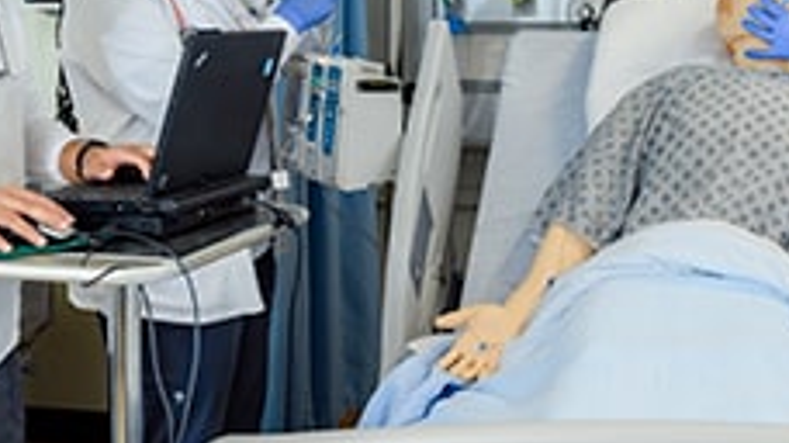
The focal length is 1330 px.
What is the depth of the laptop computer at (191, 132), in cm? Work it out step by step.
Opposite edges: (283, 33), (98, 250)
Physical size ≈ 32.4 cm
Apparent size = √((283 − 98)² + (250 − 33)²) = 285 px
Distance from the camera = focal length × physical size / apparent size = 1330 × 32.4 / 285 = 151.2 cm
